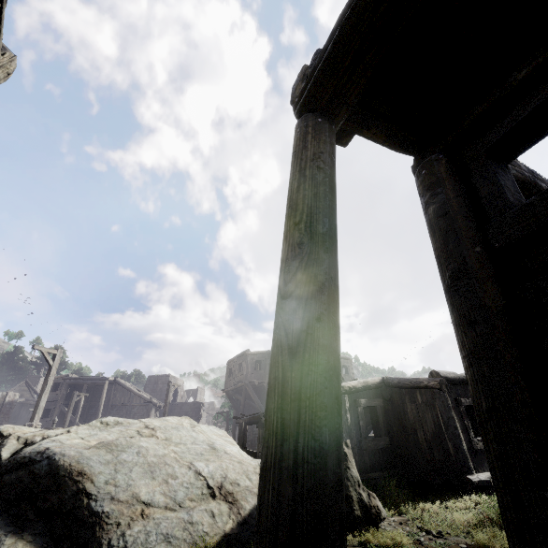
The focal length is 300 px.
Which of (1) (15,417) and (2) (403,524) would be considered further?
(1) (15,417)

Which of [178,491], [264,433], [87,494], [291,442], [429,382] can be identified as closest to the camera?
[291,442]

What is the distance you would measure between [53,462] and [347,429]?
791 cm

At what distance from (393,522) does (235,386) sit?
23834mm

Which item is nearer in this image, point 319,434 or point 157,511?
point 319,434

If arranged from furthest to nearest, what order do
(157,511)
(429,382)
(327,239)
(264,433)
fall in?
(429,382) > (157,511) > (327,239) > (264,433)

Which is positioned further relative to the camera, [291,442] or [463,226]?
[463,226]

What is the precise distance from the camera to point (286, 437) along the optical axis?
159cm

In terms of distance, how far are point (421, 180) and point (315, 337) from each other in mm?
3127

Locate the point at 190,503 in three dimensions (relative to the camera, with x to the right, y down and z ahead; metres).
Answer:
(-1.49, 4.11, 5.51)

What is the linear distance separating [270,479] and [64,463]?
512 centimetres

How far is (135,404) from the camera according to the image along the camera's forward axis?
37833mm

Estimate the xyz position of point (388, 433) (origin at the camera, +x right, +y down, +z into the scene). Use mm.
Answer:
(4059, 5594, 10615)

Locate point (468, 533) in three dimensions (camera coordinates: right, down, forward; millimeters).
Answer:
(3501, 4655, 5436)

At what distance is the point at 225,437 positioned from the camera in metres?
8.68

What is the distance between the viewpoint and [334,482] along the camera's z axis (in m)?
1.52

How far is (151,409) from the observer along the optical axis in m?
37.8

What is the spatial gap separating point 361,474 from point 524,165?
363 inches

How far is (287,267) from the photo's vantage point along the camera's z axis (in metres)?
2.14

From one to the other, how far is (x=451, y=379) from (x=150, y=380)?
174 feet

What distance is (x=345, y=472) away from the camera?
19.3 feet

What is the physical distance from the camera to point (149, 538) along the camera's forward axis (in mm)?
4639

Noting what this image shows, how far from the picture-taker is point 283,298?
80.0 inches
